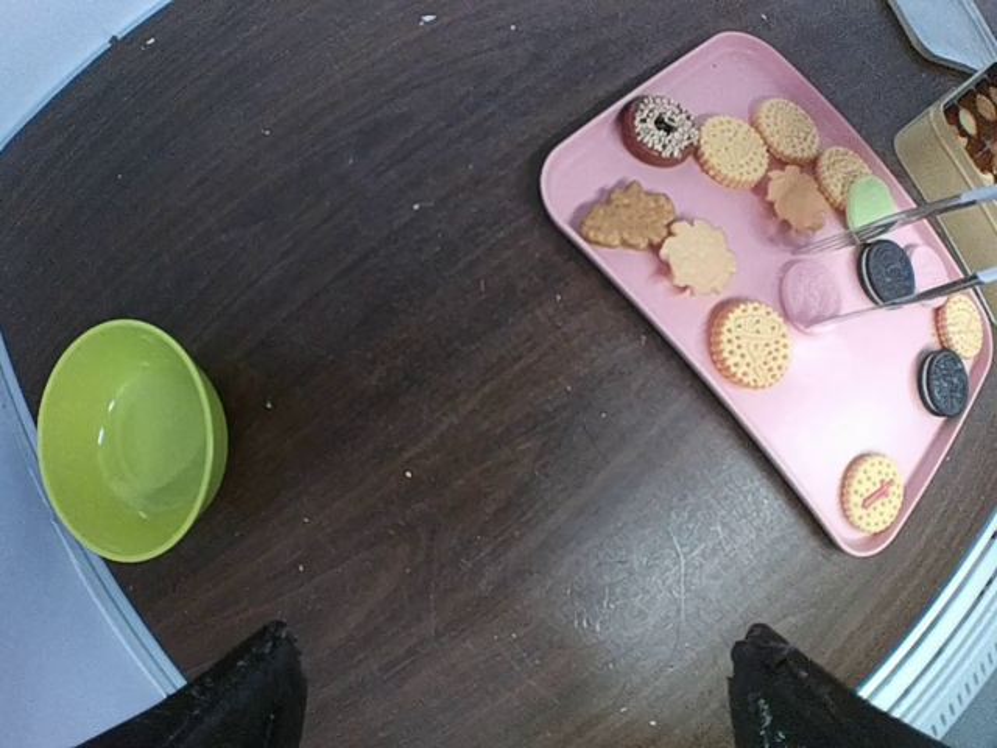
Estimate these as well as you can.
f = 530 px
Before grasping, the arm should get the lime-green bowl at column 133, row 435 into the image centre. Should the camera yaw right or left?
Options: right | left
left
Which side border of the image, right or left, has more space between it and the pink tray at column 846, row 401?
Options: right | left
left
If the black cookie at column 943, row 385 were pushed farther away from the gripper in the camera view, which side of the gripper would it end up on, right or left?
Options: right | left
right
